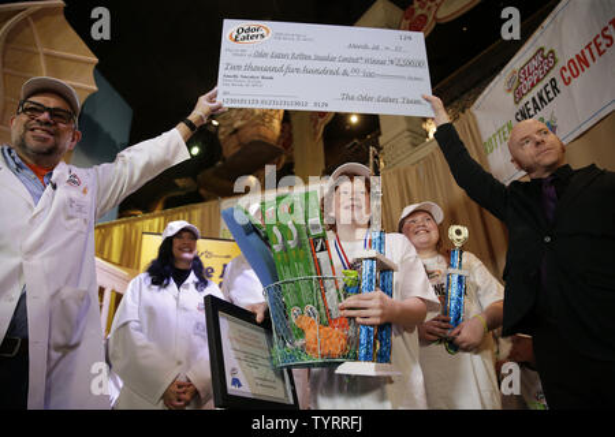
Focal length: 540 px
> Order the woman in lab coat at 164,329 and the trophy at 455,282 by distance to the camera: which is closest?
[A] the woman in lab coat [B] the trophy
[B] the trophy
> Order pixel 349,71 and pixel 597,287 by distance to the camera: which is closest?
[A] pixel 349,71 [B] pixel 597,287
[B] pixel 597,287
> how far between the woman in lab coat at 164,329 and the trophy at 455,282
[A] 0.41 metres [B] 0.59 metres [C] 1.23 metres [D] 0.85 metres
[C] 1.23 metres
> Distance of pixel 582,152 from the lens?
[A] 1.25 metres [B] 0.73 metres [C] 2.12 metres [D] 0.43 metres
[C] 2.12 metres
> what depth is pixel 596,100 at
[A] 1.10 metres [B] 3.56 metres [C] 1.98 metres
[C] 1.98 metres
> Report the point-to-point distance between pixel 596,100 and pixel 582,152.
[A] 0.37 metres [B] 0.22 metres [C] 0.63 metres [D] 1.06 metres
[B] 0.22 metres
